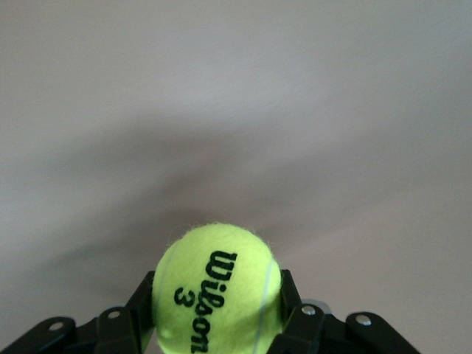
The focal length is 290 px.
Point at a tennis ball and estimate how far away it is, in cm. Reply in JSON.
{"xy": [217, 282], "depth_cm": 11.7}
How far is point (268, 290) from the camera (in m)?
0.121
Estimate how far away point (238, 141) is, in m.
0.227
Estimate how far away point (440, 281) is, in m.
0.269
